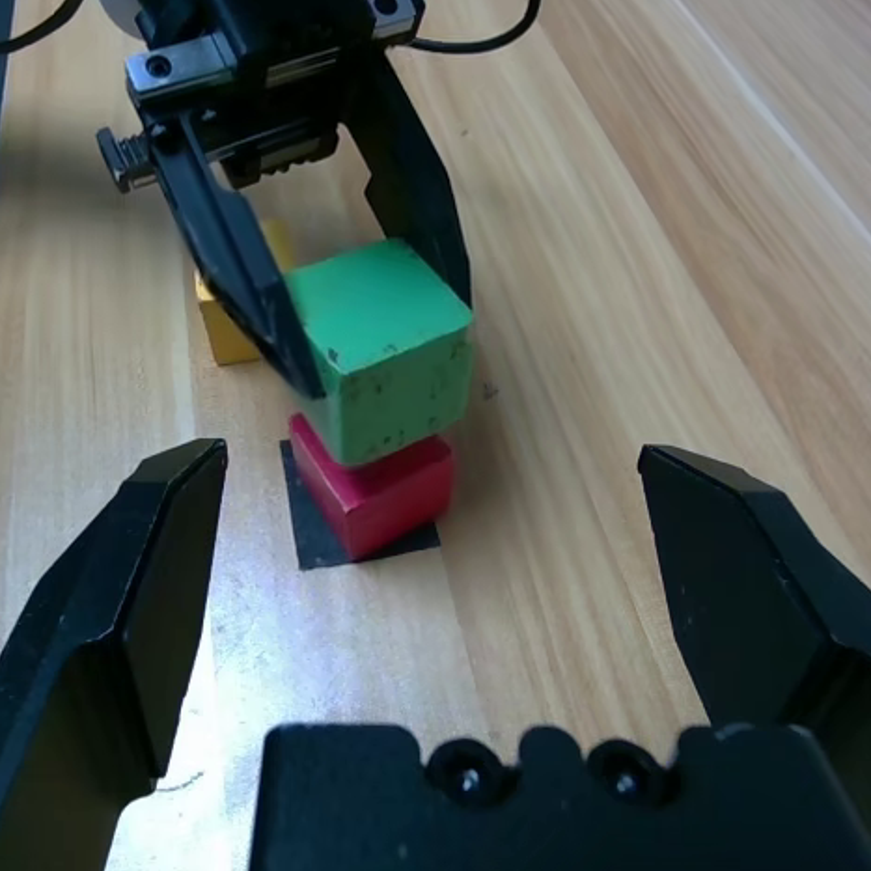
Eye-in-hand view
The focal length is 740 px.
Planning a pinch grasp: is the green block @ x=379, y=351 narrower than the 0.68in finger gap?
no
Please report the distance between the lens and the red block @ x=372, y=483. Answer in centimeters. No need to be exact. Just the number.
23
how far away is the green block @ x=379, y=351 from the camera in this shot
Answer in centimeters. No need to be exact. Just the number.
19
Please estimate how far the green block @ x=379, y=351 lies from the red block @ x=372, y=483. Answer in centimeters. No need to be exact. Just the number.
6
